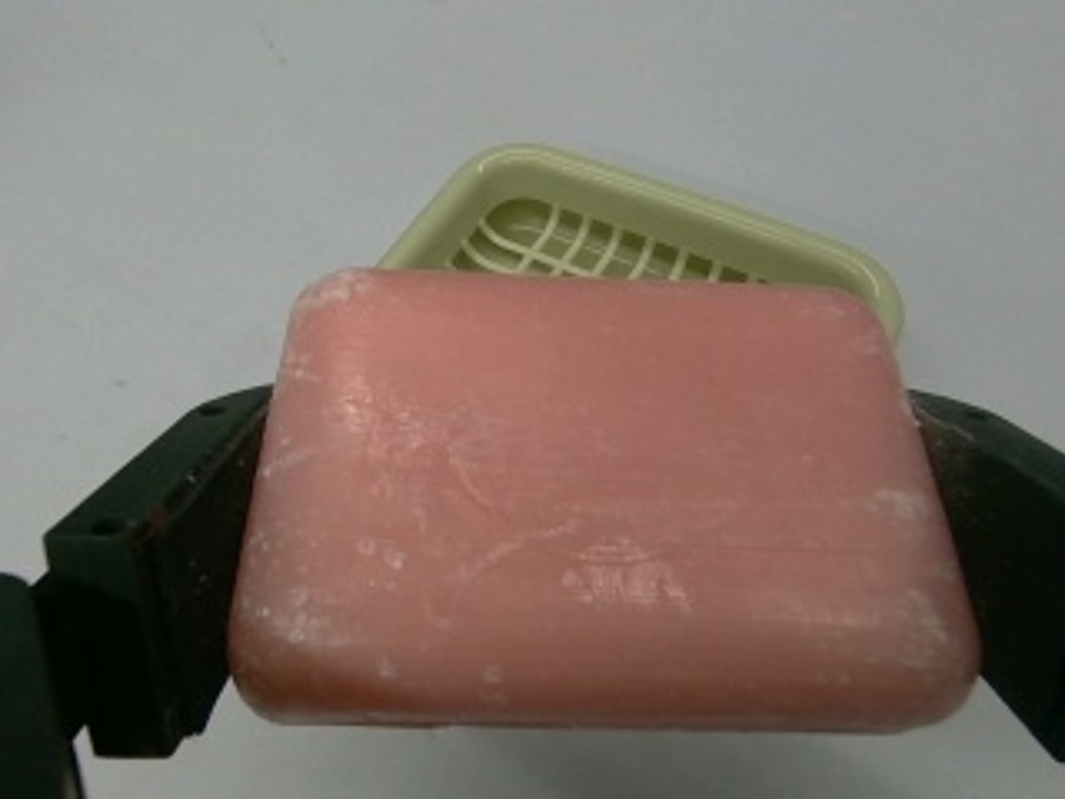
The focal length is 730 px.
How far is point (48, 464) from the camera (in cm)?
20.8
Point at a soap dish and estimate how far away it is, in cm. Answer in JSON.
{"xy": [540, 211], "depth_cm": 21.2}
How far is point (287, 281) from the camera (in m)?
0.233
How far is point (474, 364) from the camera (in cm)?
8.0
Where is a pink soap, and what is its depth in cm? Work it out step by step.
Pixel: (597, 527)
Edges: (259, 495), (941, 504)
Span in pixels = sqrt((941 - 259)**2 + (504 - 495)**2) = 682 px
Actual span ~ 7.1 cm
Depth = focal length * actual span / span in pixels = 730 * 7.1 / 682 = 7.6 cm
